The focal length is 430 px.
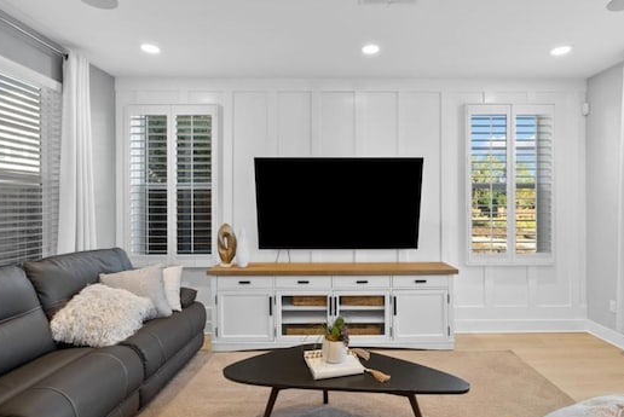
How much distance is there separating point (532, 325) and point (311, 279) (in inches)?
96.2

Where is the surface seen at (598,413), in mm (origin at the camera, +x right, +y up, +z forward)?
(627, -450, 910)

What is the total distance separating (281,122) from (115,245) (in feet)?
7.08

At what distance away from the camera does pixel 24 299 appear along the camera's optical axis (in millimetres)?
2514

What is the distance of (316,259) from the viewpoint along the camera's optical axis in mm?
4528

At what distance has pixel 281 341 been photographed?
4.02m

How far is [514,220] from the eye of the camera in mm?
4401

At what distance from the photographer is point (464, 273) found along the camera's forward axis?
14.6 feet

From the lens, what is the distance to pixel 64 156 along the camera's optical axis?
12.1ft

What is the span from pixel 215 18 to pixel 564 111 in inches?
142

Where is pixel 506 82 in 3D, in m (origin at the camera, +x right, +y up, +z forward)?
(2.04, 1.32, 4.43)

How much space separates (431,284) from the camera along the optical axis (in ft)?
13.1

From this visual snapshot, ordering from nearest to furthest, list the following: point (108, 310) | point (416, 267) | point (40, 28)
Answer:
1. point (108, 310)
2. point (40, 28)
3. point (416, 267)

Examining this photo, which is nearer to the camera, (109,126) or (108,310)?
(108,310)

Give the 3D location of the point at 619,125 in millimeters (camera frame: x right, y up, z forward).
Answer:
(2895, 784, 3905)

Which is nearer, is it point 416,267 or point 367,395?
point 367,395

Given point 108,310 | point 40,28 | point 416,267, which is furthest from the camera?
point 416,267

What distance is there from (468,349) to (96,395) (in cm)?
310

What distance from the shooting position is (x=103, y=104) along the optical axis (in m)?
4.40

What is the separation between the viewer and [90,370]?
2206 mm

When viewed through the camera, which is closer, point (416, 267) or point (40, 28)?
point (40, 28)

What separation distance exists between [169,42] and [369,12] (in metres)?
1.69

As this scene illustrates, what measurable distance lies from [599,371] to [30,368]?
3911 millimetres
